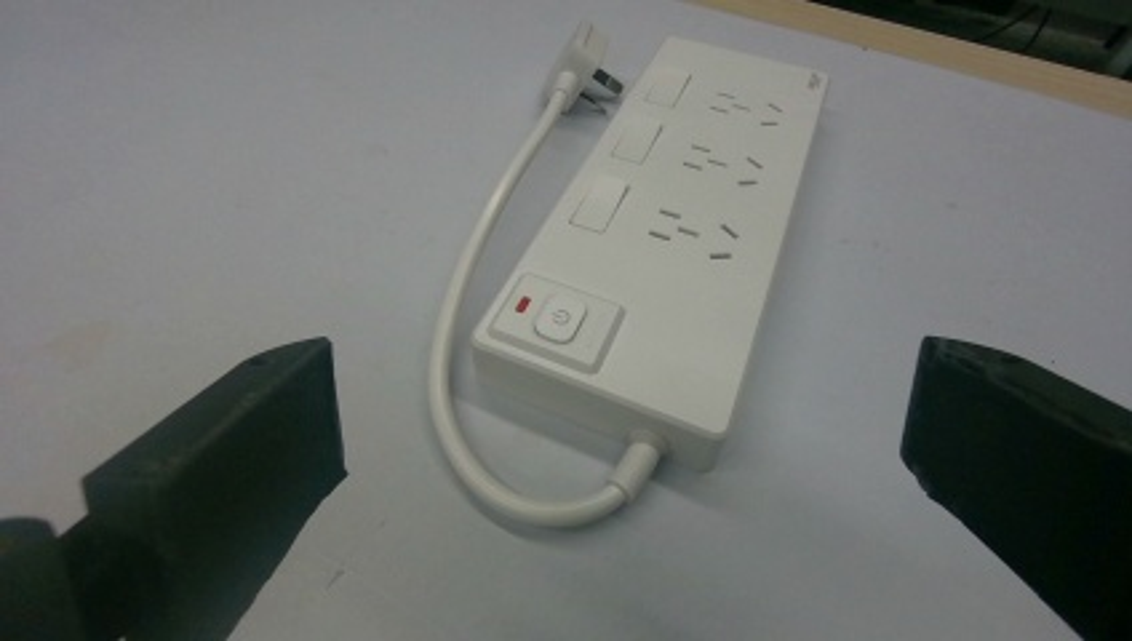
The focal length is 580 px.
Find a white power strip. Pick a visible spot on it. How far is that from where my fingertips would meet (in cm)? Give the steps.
Where the fingertips would meet: pixel (610, 364), depth ≈ 11.2 cm
White power strip: pixel (615, 337), depth ≈ 18.7 cm
Forward = object depth - fingertip depth = 18.7 - 11.2 = 7.5 cm
Right of the fingertips ≈ 0.8 cm
Down from the fingertips ≈ -0.3 cm
Distance = √(forward² + right² + down²) = √(7.5² + 0.8² + (-0.3)²) = 7.5 cm
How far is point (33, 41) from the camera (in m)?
0.34
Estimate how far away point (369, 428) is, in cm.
19.3
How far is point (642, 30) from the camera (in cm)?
35.5
